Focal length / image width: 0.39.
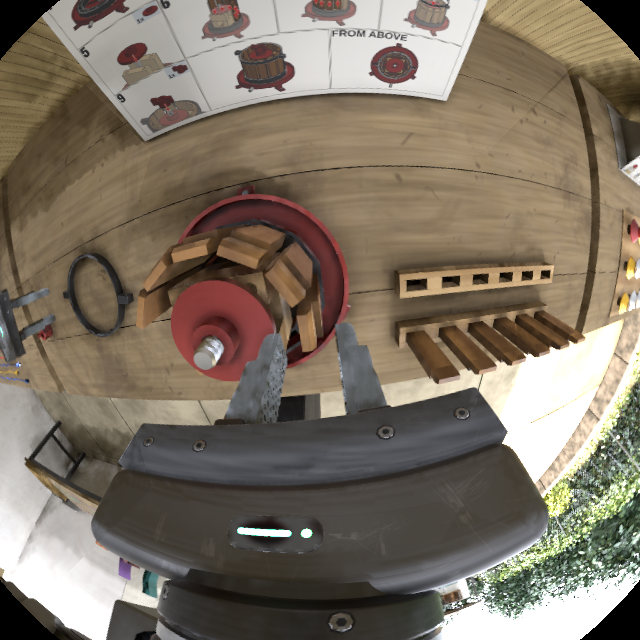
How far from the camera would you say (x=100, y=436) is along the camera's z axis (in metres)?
1.69

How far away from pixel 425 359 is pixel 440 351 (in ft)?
0.09

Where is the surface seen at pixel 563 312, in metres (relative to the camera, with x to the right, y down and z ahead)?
(0.522, -0.016, 0.350)

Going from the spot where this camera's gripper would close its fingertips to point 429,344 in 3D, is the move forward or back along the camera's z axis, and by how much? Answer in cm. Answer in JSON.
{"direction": "forward", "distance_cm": 14.3}

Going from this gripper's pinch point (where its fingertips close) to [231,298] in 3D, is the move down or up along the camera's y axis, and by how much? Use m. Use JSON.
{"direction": "up", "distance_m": 0.029}

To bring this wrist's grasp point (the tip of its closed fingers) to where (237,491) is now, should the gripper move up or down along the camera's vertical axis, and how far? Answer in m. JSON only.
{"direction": "down", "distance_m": 0.024}

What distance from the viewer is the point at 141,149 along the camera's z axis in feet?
0.76

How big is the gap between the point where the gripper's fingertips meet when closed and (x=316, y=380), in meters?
0.25

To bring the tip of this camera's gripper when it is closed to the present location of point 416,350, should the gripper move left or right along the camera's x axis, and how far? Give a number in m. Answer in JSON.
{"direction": "right", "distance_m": 0.127}

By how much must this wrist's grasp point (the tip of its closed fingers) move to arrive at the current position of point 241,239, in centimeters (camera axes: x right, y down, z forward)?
(-4.6, -6.7, 0.0)

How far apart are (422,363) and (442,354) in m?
0.03

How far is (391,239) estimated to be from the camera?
30.1cm

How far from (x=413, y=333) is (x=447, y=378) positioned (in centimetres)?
10.4

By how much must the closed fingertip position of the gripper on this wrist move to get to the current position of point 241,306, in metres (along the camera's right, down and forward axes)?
(-0.048, -0.023, 0.012)

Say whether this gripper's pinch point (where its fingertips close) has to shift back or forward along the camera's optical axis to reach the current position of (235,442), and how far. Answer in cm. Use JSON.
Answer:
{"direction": "back", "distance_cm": 9.3}

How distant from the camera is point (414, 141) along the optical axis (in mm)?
247

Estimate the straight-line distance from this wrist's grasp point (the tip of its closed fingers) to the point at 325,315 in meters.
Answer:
0.15

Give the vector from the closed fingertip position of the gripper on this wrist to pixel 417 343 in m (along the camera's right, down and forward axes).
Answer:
(0.131, 0.016, 0.149)

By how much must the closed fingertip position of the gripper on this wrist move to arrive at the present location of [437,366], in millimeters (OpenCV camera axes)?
(136, 38, 99)

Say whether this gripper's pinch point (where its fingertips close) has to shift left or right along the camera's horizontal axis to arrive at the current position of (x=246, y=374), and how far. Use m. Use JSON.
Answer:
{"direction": "left", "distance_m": 0.028}
